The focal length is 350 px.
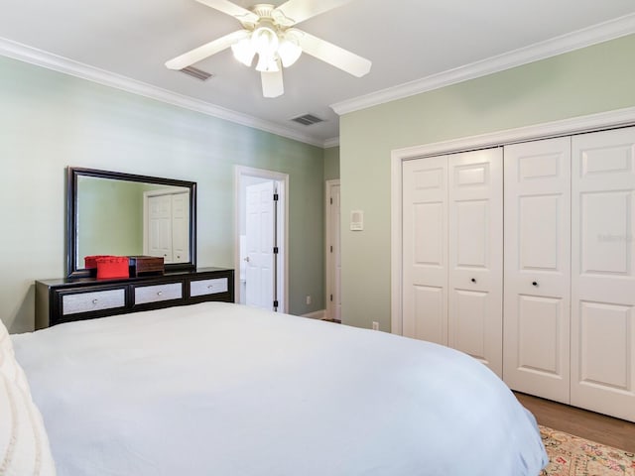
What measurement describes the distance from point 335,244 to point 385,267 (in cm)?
170

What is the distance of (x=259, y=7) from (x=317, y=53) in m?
0.41

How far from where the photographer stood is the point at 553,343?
8.46ft

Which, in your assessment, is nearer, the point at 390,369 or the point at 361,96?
the point at 390,369

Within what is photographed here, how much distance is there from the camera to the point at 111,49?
257 cm

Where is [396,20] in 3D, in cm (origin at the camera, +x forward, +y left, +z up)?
(223, -51, 141)

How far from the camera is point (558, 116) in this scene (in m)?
2.50

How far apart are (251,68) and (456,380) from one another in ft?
9.07

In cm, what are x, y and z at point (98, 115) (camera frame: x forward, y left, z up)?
(295, 187, 105)

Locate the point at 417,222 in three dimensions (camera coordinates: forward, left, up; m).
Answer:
(3.27, -0.94, 0.15)

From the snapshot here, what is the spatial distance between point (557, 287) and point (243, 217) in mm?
4280

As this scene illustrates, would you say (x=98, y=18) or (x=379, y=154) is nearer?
(x=98, y=18)

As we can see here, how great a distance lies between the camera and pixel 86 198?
2877 mm

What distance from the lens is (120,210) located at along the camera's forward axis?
3096mm

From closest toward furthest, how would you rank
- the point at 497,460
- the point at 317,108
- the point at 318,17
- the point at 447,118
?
the point at 497,460, the point at 318,17, the point at 447,118, the point at 317,108

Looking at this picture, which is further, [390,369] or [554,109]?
[554,109]

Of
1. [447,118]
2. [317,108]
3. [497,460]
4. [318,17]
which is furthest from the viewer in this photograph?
[317,108]

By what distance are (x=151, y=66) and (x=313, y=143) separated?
2452mm

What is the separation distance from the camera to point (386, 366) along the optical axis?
1.22 m

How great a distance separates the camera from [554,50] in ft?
8.16

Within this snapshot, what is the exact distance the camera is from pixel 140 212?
3.21 metres

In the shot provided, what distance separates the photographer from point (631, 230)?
228 centimetres

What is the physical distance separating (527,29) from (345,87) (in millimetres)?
1475
